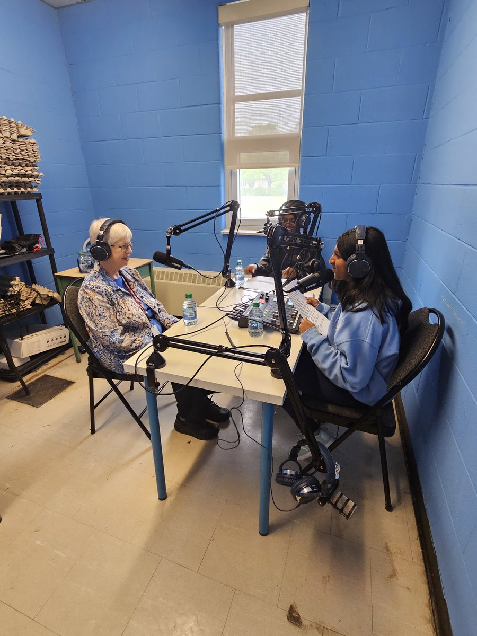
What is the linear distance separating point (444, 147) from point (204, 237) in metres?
1.99

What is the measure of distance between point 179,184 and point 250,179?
0.68 meters

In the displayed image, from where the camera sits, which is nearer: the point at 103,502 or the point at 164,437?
the point at 103,502

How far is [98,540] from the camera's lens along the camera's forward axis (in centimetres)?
128

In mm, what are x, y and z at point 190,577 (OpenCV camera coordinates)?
(-184, 997, 1154)

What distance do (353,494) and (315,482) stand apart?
19.9 inches

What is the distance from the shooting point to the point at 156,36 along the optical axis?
2.49 meters

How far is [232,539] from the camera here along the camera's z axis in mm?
1283

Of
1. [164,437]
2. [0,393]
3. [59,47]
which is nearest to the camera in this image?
[164,437]

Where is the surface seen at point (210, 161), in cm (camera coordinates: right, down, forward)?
(-25, -141, 271)

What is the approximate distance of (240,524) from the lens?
1342mm

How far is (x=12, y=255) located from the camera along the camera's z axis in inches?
87.0

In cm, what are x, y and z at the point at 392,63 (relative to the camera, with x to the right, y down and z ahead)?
(105, -173, 205)

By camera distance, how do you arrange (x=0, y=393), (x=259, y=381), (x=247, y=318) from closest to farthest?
1. (x=259, y=381)
2. (x=247, y=318)
3. (x=0, y=393)

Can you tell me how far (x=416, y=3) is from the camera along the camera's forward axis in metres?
1.91

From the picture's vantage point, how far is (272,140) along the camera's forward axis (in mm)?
2502

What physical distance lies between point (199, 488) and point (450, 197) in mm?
1902

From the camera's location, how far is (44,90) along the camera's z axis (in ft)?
8.68

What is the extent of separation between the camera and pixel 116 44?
2598mm

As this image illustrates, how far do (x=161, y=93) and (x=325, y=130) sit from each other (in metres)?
1.48

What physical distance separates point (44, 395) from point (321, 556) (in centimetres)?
206

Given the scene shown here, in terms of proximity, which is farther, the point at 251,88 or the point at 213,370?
the point at 251,88

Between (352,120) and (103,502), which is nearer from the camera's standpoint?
(103,502)
